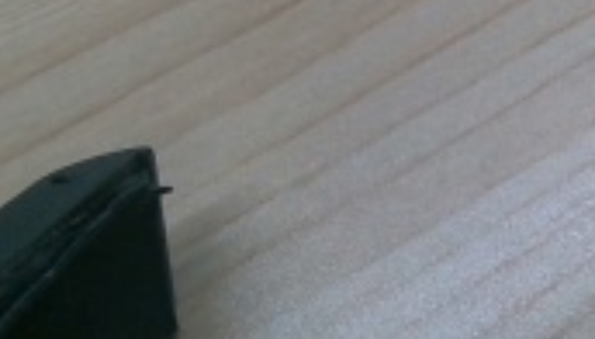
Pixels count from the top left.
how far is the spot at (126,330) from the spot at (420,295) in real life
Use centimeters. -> approx 3.6 cm
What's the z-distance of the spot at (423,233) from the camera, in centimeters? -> About 9.9 cm.
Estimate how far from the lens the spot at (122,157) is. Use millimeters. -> It's roughly 83 mm from the lens.
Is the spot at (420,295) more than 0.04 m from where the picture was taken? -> yes
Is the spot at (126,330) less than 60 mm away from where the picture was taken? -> no
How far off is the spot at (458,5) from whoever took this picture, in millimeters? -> It's 112 mm away.
